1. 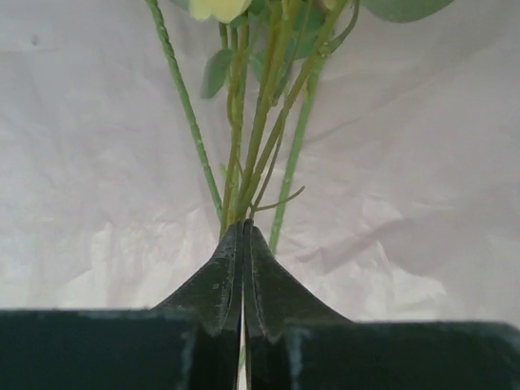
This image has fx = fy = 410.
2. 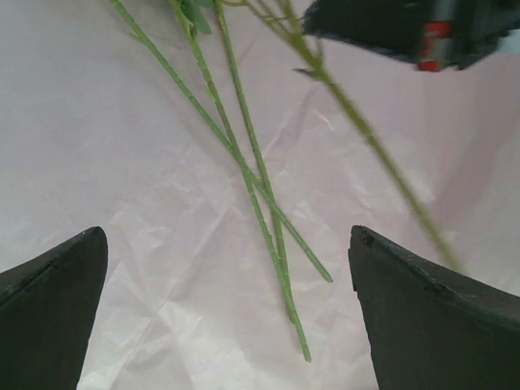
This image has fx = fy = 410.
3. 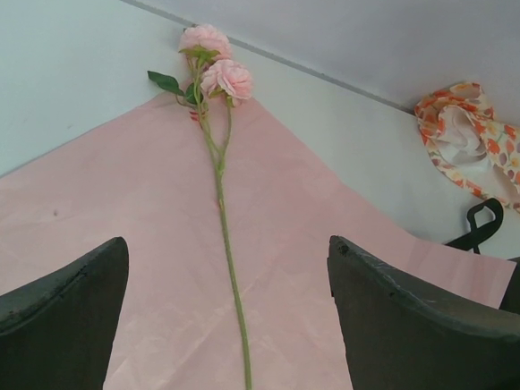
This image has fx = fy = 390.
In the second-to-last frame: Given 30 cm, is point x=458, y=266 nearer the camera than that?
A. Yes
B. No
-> B.
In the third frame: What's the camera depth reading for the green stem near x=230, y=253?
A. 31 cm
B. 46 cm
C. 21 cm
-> B.
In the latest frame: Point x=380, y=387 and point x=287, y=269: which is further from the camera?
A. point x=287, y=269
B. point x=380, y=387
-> A.
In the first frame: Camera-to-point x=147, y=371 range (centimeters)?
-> 3 cm
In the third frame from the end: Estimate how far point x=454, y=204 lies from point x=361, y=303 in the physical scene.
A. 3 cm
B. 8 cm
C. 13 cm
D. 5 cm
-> B.
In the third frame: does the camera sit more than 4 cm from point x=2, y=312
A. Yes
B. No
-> A.
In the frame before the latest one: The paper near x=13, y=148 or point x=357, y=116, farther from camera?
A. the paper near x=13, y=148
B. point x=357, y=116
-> B.
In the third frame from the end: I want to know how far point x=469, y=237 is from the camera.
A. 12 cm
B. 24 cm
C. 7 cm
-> B.
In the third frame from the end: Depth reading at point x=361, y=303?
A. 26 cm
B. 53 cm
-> A.
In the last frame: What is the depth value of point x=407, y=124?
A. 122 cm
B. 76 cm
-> B.
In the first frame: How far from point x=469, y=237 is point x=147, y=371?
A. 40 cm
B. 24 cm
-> B.
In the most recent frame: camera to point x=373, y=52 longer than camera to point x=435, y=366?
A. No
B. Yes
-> B.
